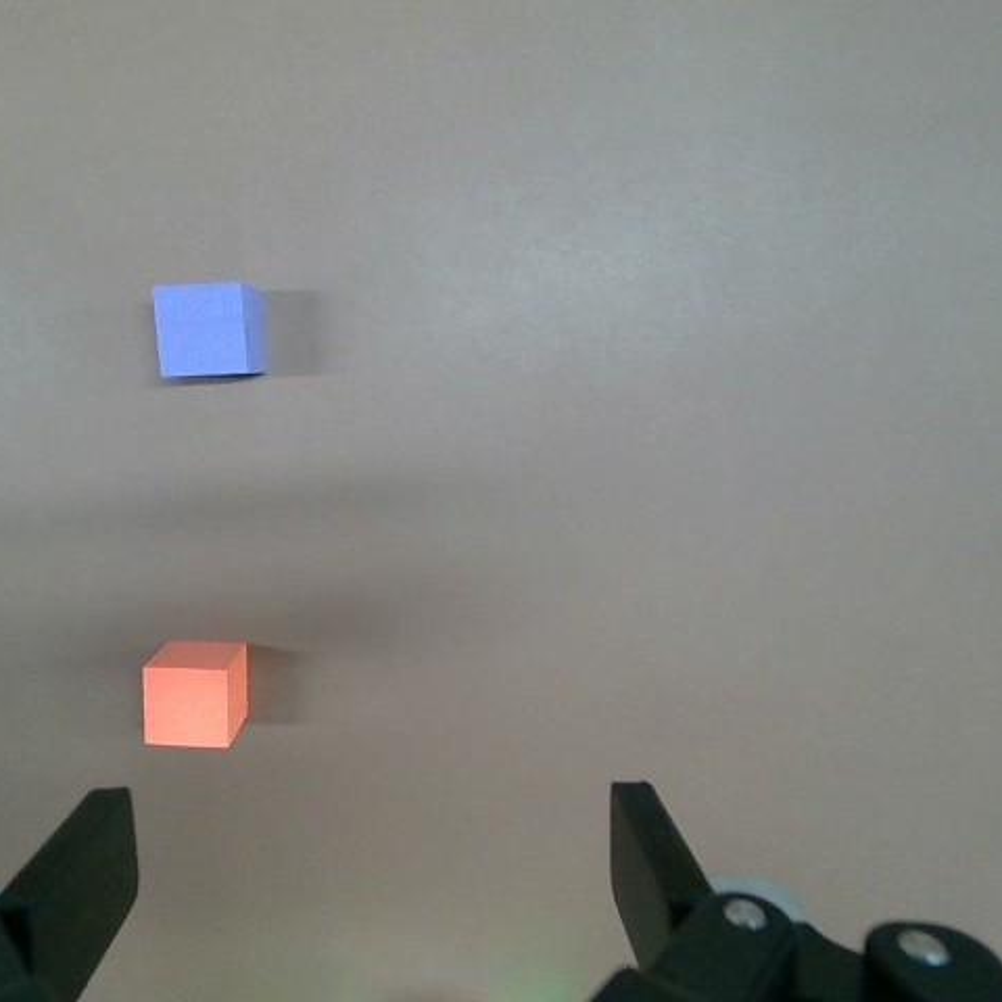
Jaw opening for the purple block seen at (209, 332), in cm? I'd estimate 7.4 cm.
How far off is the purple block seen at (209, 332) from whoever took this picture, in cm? About 53.6 cm.
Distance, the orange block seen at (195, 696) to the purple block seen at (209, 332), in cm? It comes to 25.8 cm.
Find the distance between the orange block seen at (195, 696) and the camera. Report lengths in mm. Roughly 584 mm from the viewpoint.
